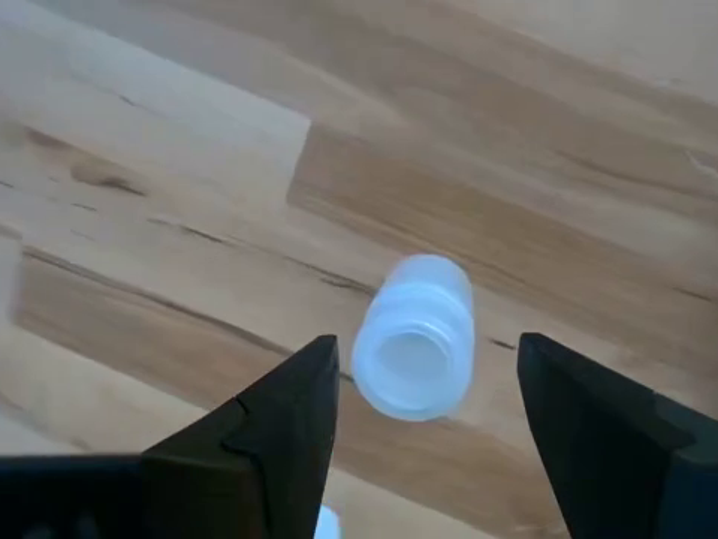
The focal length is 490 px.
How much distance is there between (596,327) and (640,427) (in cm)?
12.4

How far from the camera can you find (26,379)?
231mm

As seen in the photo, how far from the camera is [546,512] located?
7.86 inches

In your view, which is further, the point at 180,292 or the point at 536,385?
the point at 180,292

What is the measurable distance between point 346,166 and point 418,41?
0.160ft

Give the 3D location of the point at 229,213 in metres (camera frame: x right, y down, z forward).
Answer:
(-0.049, -0.022, 0.190)

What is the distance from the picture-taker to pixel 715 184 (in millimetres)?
154

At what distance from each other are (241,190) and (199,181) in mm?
17

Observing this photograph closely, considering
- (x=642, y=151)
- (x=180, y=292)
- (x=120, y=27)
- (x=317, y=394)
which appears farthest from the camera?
(x=180, y=292)

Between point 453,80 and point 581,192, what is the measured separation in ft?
0.191

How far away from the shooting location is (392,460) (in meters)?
0.207

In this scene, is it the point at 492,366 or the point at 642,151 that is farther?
the point at 492,366

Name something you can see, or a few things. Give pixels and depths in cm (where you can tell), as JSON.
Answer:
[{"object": "small white bottle", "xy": [413, 336]}, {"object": "counter", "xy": [127, 195], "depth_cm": 19.6}]

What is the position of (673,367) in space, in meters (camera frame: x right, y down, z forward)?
(0.118, 0.037, 0.173)

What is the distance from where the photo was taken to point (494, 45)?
15.7 cm

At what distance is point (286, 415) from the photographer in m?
0.069

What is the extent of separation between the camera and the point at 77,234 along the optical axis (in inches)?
8.08

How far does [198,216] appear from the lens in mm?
193
